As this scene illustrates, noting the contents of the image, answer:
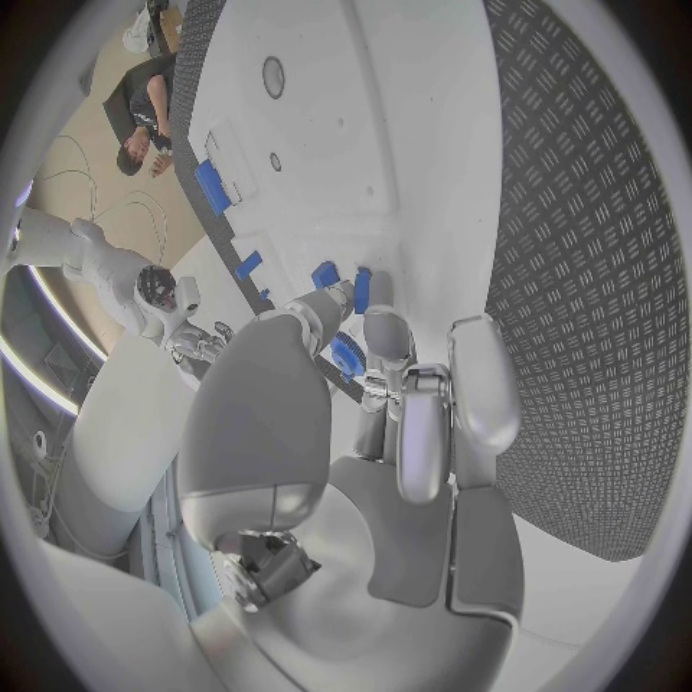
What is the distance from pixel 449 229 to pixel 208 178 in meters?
0.268

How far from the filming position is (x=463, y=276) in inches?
3.54

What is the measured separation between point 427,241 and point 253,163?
165 millimetres

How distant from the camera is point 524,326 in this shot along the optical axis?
0.269 feet

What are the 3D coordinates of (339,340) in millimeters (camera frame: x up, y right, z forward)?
(6, -12, 229)

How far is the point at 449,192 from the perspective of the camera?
69 mm

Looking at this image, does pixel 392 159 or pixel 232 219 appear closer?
pixel 392 159

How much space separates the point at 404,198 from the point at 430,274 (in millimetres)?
38

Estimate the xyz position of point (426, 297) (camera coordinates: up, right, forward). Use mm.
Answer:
(25, 49, 117)

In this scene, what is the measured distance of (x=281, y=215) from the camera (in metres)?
0.162

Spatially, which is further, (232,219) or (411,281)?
(232,219)

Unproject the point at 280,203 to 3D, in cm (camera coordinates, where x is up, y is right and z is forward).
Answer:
(10.2, -6.1, 14.9)

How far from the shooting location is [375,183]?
82 mm

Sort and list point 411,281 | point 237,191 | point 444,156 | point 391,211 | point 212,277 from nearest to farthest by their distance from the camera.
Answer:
point 444,156, point 391,211, point 411,281, point 237,191, point 212,277

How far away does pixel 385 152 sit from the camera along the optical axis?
0.233 ft

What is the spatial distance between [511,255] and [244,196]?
21.9cm

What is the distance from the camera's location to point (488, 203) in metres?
0.061

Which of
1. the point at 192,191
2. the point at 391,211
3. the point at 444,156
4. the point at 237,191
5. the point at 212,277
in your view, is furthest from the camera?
the point at 212,277

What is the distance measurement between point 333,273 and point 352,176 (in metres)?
0.069

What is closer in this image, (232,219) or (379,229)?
(379,229)

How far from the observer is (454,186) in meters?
0.066

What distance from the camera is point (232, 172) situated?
0.137 metres

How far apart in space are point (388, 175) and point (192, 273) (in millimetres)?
1561
